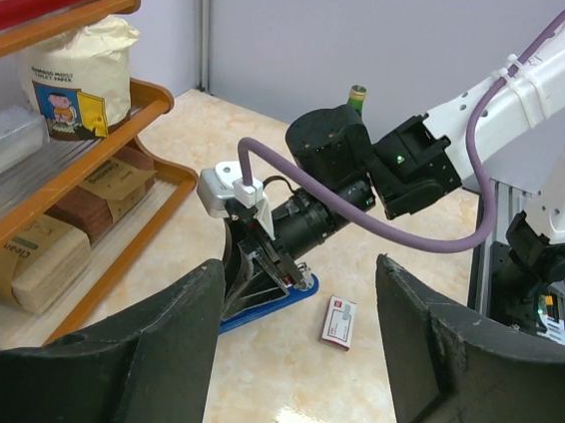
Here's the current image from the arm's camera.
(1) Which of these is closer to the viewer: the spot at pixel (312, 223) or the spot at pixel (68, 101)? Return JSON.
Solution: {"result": "spot at pixel (312, 223)"}
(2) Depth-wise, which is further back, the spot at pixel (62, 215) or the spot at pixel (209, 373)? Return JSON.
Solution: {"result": "spot at pixel (62, 215)"}
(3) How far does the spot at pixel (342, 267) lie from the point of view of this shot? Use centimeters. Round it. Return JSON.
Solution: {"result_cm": 61}
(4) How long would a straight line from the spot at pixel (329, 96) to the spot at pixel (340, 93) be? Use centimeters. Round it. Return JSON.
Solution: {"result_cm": 3}
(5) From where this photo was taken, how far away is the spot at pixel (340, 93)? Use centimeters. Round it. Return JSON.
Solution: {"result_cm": 88}
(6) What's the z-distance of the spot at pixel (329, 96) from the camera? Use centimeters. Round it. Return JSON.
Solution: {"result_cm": 89}
